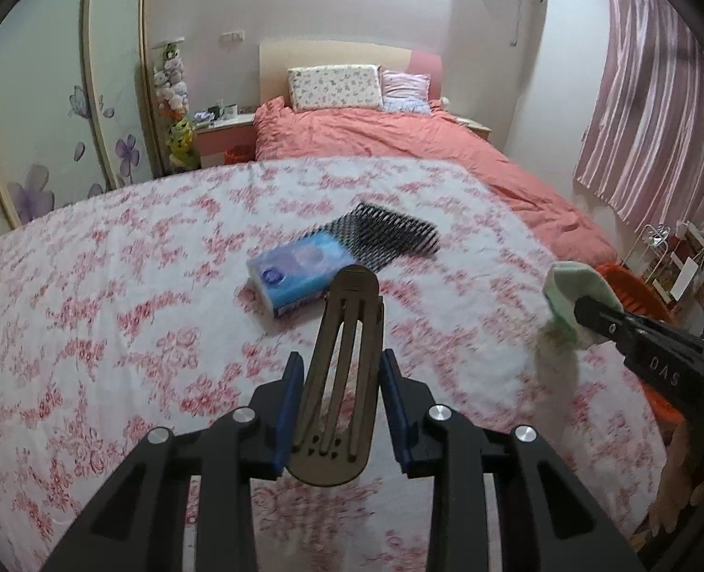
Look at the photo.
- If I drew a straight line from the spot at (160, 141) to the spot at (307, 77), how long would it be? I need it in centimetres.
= 119
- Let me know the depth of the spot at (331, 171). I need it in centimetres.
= 39
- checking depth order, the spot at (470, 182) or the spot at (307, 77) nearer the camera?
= spot at (470, 182)
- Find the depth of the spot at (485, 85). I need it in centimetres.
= 210
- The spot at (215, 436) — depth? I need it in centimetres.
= 6
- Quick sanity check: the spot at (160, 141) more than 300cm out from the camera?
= No.
